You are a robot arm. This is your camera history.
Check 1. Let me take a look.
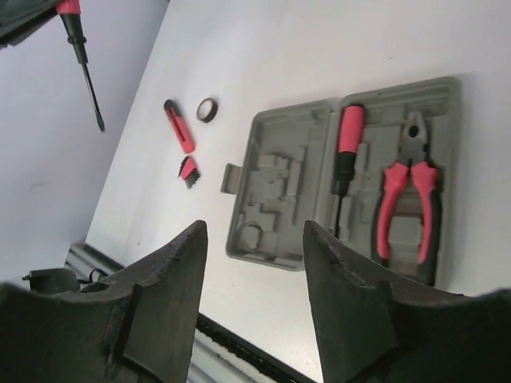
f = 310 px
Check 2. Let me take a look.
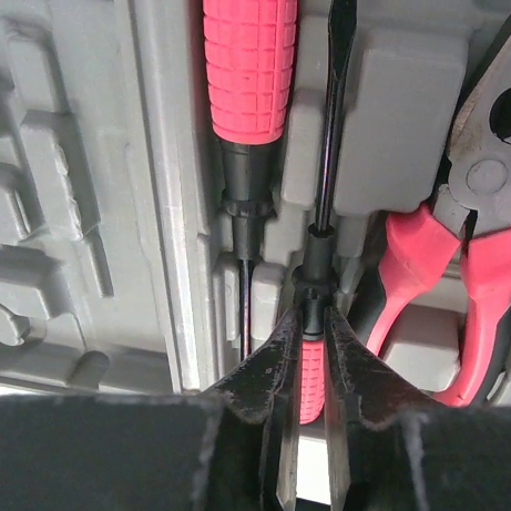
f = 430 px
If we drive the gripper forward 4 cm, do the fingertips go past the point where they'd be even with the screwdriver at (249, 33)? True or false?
True
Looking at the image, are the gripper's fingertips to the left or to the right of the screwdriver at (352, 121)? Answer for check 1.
Left
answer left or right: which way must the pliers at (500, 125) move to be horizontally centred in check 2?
Left
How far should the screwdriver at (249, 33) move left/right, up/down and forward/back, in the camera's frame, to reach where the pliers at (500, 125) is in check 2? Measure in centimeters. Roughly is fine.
6 cm to the right, 2 cm down, 1 cm forward
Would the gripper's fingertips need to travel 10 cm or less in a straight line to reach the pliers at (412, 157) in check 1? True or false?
False
